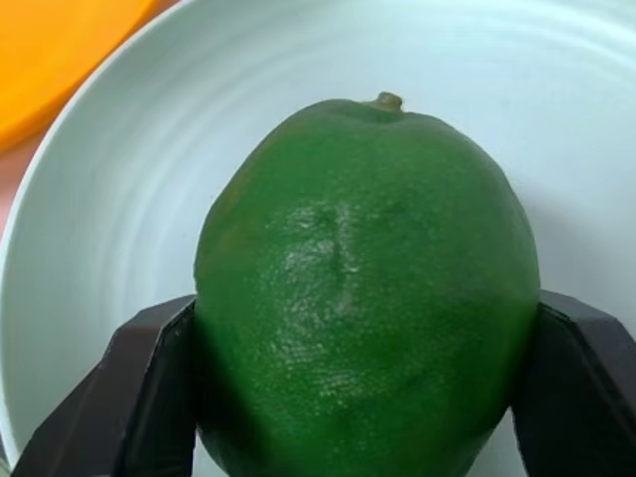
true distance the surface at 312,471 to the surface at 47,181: 0.10 m
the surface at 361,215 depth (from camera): 0.08 m
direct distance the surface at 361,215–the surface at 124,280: 0.08 m
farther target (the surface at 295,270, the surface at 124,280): the surface at 124,280
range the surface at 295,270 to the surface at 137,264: 0.08 m
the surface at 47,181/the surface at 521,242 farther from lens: the surface at 47,181
